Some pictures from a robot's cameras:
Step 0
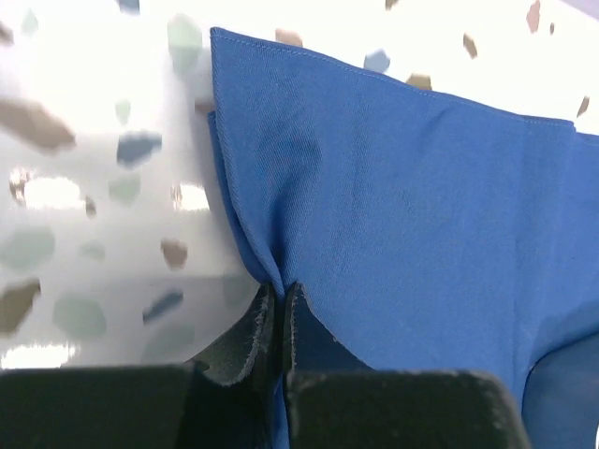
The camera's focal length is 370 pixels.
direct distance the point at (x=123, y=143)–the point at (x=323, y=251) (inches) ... 3
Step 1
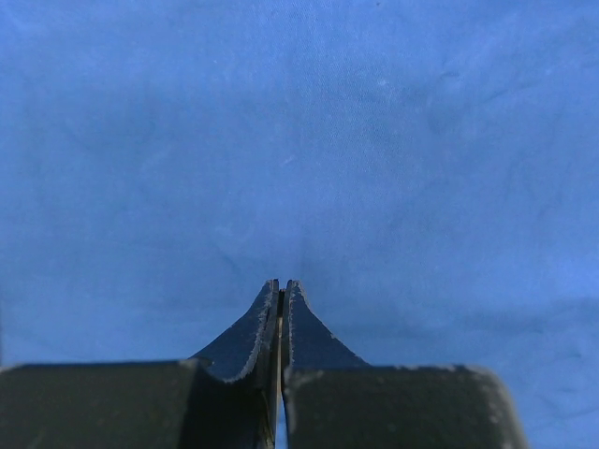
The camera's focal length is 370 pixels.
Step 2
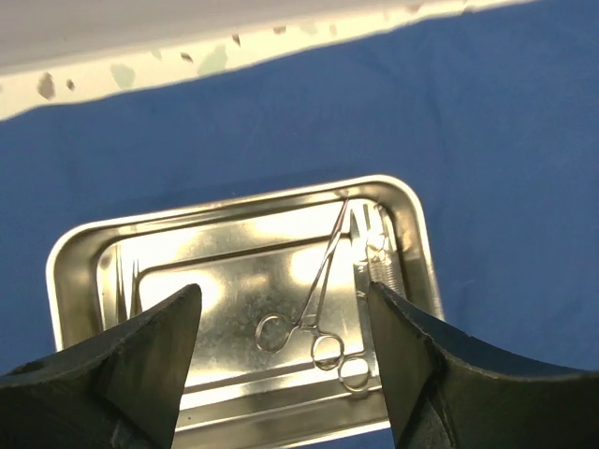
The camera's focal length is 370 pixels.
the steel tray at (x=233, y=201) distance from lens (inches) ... 10
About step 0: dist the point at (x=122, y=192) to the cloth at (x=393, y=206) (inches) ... 4
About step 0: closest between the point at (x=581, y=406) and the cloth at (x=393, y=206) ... cloth at (x=393, y=206)
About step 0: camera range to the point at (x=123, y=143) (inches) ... 5
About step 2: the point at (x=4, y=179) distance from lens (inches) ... 10
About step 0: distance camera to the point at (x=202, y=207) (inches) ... 5
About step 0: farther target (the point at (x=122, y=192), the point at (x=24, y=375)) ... point at (x=122, y=192)
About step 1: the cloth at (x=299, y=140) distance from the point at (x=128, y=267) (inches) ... 4
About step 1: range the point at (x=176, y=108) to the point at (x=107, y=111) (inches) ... 1
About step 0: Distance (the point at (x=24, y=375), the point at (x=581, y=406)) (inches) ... 10
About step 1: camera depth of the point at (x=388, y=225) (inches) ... 7
